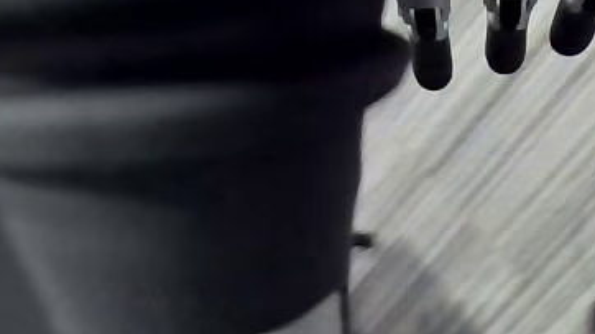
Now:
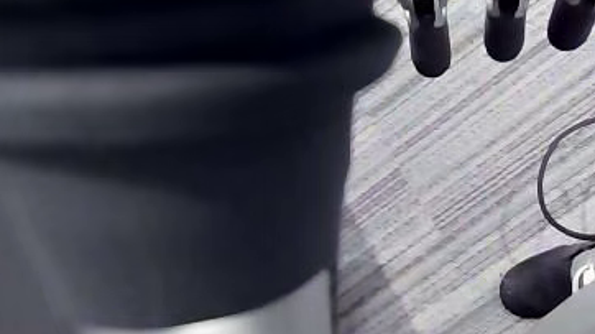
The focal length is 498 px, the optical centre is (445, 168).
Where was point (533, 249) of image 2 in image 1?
out of view
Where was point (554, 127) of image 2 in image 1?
out of view
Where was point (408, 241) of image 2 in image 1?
[491, 288]
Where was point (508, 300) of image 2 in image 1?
out of view
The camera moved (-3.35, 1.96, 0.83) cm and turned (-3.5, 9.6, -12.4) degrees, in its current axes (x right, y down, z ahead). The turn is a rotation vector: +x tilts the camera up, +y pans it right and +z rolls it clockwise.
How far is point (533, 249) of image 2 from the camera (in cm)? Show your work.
Same point in image 1: out of view, so can't triangulate
Estimated depth ≈ 62.7 cm
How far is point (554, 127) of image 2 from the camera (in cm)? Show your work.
Same point in image 1: out of view, so can't triangulate
Estimated depth ≈ 64.3 cm
